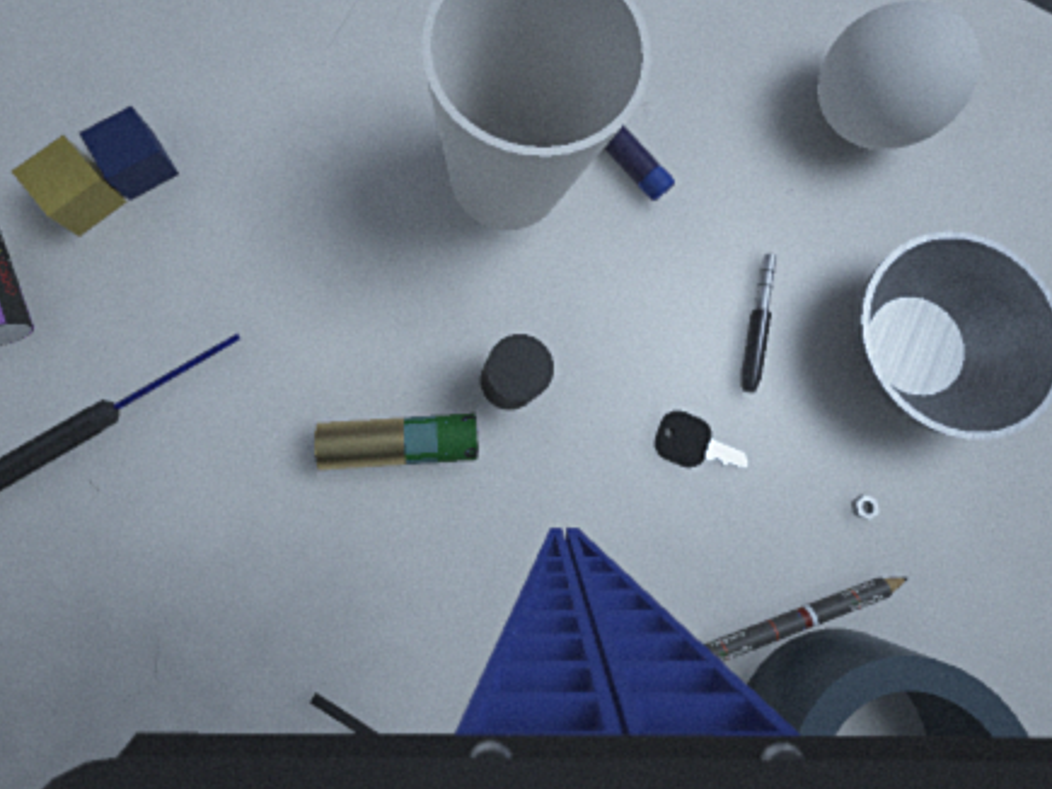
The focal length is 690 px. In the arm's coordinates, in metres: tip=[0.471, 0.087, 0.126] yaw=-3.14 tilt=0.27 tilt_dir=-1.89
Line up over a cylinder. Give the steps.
Cylinder: pixel (516, 371)
Spot straight below the gripper: (504, 520)
Gap right in the picture ≈ 0.001 m
Gap up in the picture ≈ 0.062 m
Picture right, in the arm's axes = (cos(yaw), sin(yaw)) = (cos(-3.14), sin(-3.14)) = (-1.000, -0.002)
Picture up, in the arm's axes = (-sin(yaw), cos(yaw)) = (0.002, -1.000)
Move = gap right × picture right + gap up × picture up = 0.001 × (-1.000, -0.002) + 0.062 × (0.002, -1.000) = (-0.001, -0.062) m
New position = tip + move = (0.471, 0.087) + (-0.001, -0.062) = (0.470, 0.025) m
Distance to move = √((-0.001)² + (-0.062)²) = 0.062 m
Lined up already (within 0.02 m)? 0.062 ≥ 0.02, so no
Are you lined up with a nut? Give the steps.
Nut: pixel (871, 507)
Spot straight below the gripper: (504, 520)
Gap right in the picture ≈ 0.171 m
Gap up in the picture ≈ 0.005 m
Picture right, in the arm's axes = (cos(yaw), sin(yaw)) = (cos(-3.14), sin(-3.14)) = (-1.000, -0.002)
Picture up, in the arm's axes = (-sin(yaw), cos(yaw)) = (0.002, -1.000)
Move = gap right × picture right + gap up × picture up = 0.171 × (-1.000, -0.002) + 0.005 × (0.002, -1.000) = (-0.171, -0.005) m
New position = tip + move = (0.471, 0.087) + (-0.171, -0.005) = (0.300, 0.082) m
Distance to move = √((-0.171)² + (-0.005)²) = 0.171 m
Lined up (within 0.02 m)? 0.171 ≥ 0.02, so no
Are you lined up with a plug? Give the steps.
Plug: pixel (758, 327)
Spot straight below the gripper: (504, 520)
Gap right in the picture ≈ 0.121 m
Gap up in the picture ≈ 0.088 m
Picture right, in the arm's axes = (cos(yaw), sin(yaw)) = (cos(-3.14), sin(-3.14)) = (-1.000, -0.002)
Picture up, in the arm's axes = (-sin(yaw), cos(yaw)) = (0.002, -1.000)
Move = gap right × picture right + gap up × picture up = 0.121 × (-1.000, -0.002) + 0.088 × (0.002, -1.000) = (-0.121, -0.088) m
New position = tip + move = (0.471, 0.087) + (-0.121, -0.088) = (0.350, -0.001) m
Distance to move = √((-0.121)² + (-0.088)²) = 0.150 m
Lined up (within 0.02 m)? 0.150 ≥ 0.02, so no
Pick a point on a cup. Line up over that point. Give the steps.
Cup: pixel (530, 78)
Spot straight below the gripper: (504, 520)
Gap right in the picture ≈ 0.010 m
Gap up in the picture ≈ 0.194 m
Picture right, in the arm's axes = (cos(yaw), sin(yaw)) = (cos(-3.14), sin(-3.14)) = (-1.000, -0.002)
Picture up, in the arm's axes = (-sin(yaw), cos(yaw)) = (0.002, -1.000)
Move = gap right × picture right + gap up × picture up = 0.010 × (-1.000, -0.002) + 0.194 × (0.002, -1.000) = (-0.010, -0.194) m
New position = tip + move = (0.471, 0.087) + (-0.010, -0.194) = (0.461, -0.107) m
Distance to move = √((-0.010)² + (-0.194)²) = 0.194 m
Lined up already (within 0.02 m)? 0.194 ≥ 0.02, so no
